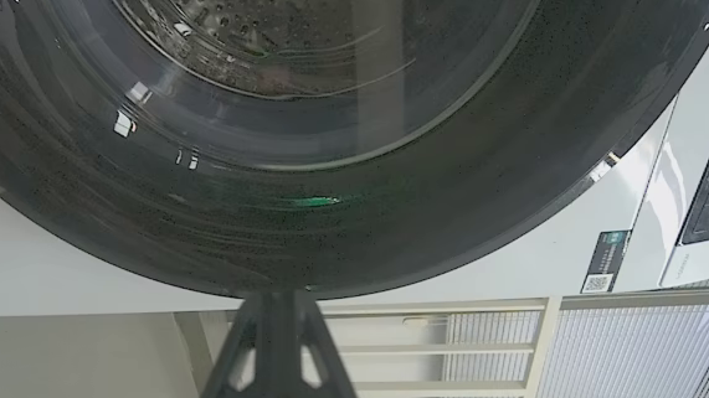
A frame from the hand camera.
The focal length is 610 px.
Taking 170 mm as the threshold, is pixel (x=395, y=57) beyond it from the camera? Reply YES or NO.
YES
Need depth of pixel (x=44, y=189) from the camera.
around 374 mm
For this image, determine the depth of pixel (x=261, y=94).
around 422 mm
From where this photo was taken, how far away is pixel (x=482, y=265)?
around 436 mm
Does pixel (x=450, y=129) sit beyond the 580 mm mark from the camera? Reply YES or NO.
NO
